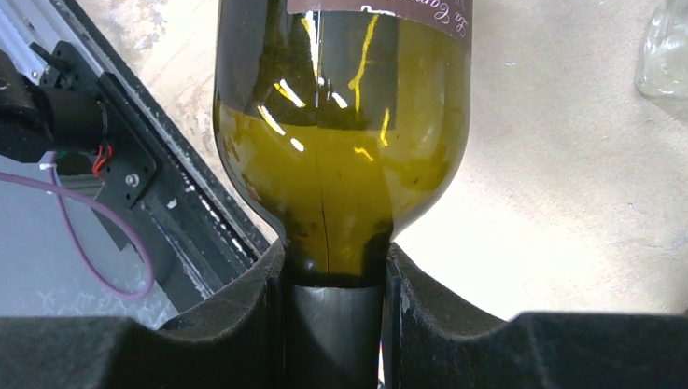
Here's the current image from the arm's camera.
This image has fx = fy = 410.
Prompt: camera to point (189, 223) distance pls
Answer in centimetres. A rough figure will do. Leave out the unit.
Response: 40

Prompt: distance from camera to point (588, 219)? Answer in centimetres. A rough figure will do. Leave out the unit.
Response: 26

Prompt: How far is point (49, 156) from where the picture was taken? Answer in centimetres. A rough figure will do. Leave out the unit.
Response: 46

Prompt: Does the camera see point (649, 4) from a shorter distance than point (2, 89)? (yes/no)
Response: Yes

